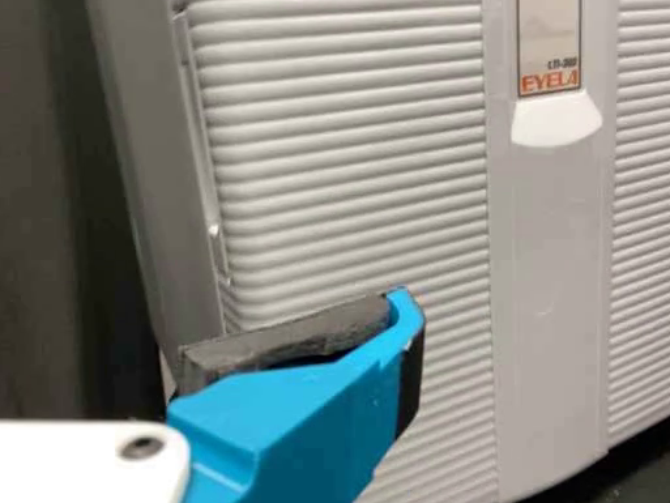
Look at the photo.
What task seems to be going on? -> Unclear; perhaps approaching the appliance
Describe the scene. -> A pale, ribbed appliance with an EYELA label fills most of the view, with a smooth vertical strip running down its front. A blue gripper finger with a dark pad reaches in from the lower left, beside a white rounded part with a screw. The area to the left of the appliance is dark.
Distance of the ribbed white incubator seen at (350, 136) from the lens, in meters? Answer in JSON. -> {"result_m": 0.231}
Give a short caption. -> Blue gripper finger before a ribbed EYELA appliance
